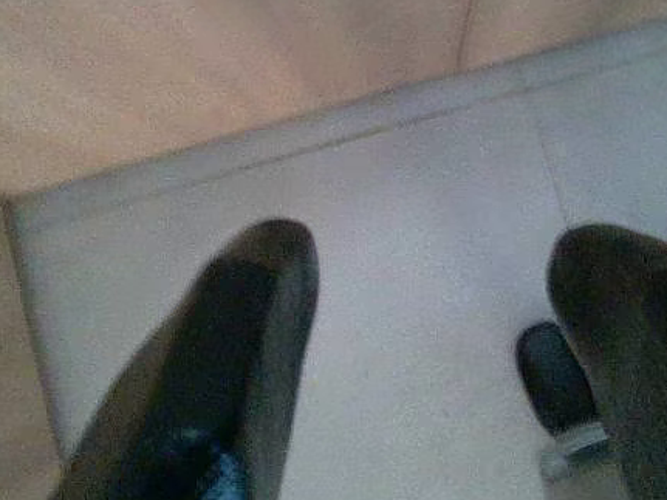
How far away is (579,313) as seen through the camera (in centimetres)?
9.3

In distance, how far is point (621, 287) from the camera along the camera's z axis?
77 mm

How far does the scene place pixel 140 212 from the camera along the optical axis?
0.691m

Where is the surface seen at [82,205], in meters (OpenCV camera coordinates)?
(-0.270, -0.050, 0.697)

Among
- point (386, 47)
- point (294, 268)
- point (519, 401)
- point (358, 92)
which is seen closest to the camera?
point (294, 268)

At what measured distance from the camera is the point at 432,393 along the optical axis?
2.141 ft

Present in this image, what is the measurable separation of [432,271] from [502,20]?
27.3cm

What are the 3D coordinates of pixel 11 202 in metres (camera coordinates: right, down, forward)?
(-0.341, -0.052, 0.691)

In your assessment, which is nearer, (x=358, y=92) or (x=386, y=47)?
(x=386, y=47)

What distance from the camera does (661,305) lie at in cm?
6.8

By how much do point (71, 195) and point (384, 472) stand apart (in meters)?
0.445

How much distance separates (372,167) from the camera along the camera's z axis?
2.169 feet

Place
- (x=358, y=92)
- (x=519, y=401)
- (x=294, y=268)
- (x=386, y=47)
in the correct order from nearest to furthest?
1. (x=294, y=268)
2. (x=386, y=47)
3. (x=358, y=92)
4. (x=519, y=401)

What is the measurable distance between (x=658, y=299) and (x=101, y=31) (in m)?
0.346

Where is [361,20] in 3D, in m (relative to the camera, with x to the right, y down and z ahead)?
(0.020, -0.164, 0.433)

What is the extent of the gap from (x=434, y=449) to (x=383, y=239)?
0.226 meters

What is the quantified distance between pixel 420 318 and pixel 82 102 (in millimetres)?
387

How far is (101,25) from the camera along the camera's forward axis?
13.35 inches

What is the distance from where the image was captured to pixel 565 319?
9.9 cm

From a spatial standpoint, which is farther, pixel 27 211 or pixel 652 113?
pixel 27 211

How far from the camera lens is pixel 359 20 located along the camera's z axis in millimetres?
432

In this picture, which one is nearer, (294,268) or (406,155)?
(294,268)

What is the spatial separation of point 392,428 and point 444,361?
0.088 m
